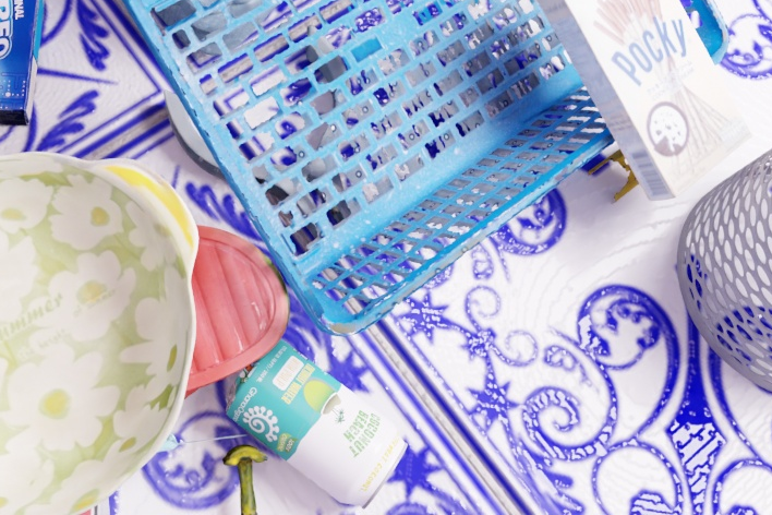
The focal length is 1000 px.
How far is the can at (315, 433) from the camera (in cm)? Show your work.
Opposite edges: (231, 375), (380, 488)
Real size ≈ 11.0 cm
Size in pixels = √((380 − 231)² + (488 − 375)²) = 187 px
Distance from the camera = focal length × real size / size in pixels = 1000 × 11.0 / 187 = 58.8 cm
